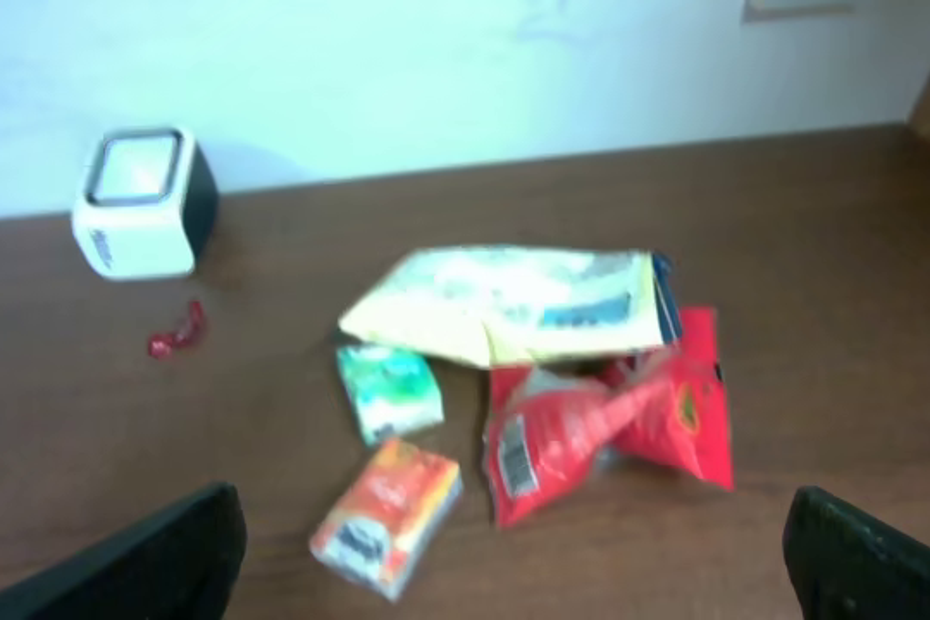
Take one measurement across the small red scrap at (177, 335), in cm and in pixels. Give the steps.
Physical span ≈ 5.3 cm
Edges: (152, 357), (204, 312)
Span in the image = sqrt((204 - 152)^2 + (357 - 312)^2) = 69 px
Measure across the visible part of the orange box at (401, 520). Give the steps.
Physical span ≈ 5.1 cm
Edges: (350, 489), (430, 537)
Span in the image = sqrt((430 - 350)^2 + (537 - 489)^2) = 93 px
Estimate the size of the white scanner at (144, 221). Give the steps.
Physical span ≈ 14.0 cm
Edges: (140, 130), (148, 278)
Span in the image = sqrt((148 - 140)^2 + (278 - 130)^2) = 148 px
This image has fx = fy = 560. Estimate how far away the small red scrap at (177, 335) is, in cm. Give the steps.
Distance from the camera = focal length * physical span / span in the image = 560 * 5.3 / 69 = 43.0 cm
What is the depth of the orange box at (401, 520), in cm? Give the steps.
Distance from the camera = focal length * physical span / span in the image = 560 * 5.1 / 93 = 30.7 cm
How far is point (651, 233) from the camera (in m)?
0.527
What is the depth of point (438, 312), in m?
0.368
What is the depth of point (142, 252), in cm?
48.4
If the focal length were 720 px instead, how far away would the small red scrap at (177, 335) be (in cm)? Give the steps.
Distance from the camera = focal length * physical span / span in the image = 720 * 5.3 / 69 = 55.3 cm
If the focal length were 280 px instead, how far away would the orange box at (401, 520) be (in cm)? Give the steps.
Distance from the camera = focal length * physical span / span in the image = 280 * 5.1 / 93 = 15.4 cm
